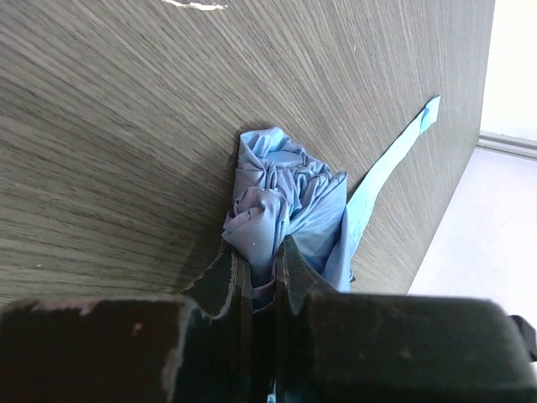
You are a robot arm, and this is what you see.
**Question:** What's the forward offset of the fabric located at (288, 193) from the fingertips along the tool axis? Answer in a sentence.
**Answer:** The fabric lies ahead of the gripper tips, along the gripper axis, by 11 millimeters.

**Question:** Estimate how far the fabric sits to the left or right of the gripper tips. Answer in a sentence.
**Answer:** Compared with the fingertips, the fabric sits off to the side by 11 millimeters to the right.

